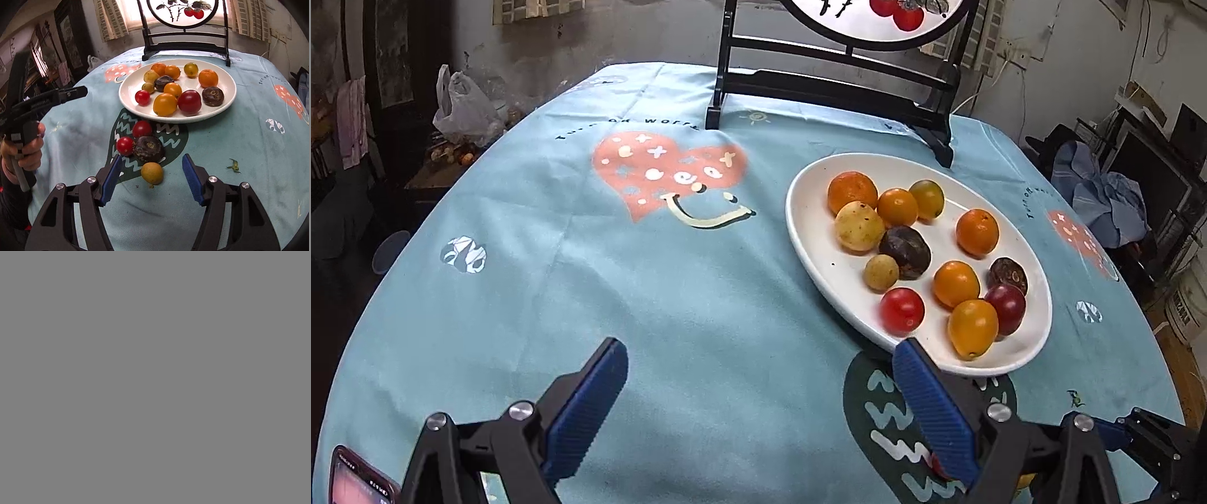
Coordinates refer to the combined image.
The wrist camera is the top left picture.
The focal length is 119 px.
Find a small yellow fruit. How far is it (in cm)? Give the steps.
Position in the image: (152, 173)
Edges: (140, 173), (163, 173)
Span in pixels = 163 - 140 = 23 px
True span ≈ 2.7 cm
Distance = focal length × true span / span in pixels = 119 × 2.7 / 23 = 14.0 cm
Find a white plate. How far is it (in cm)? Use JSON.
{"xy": [229, 99], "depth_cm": 17.2}
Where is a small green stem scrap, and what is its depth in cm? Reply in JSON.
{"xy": [234, 166], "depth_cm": 12.4}
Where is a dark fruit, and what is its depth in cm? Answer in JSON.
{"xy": [148, 148], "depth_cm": 15.3}
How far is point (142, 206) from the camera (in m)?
0.122
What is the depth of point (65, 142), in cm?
22.2
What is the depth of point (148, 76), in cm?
26.1
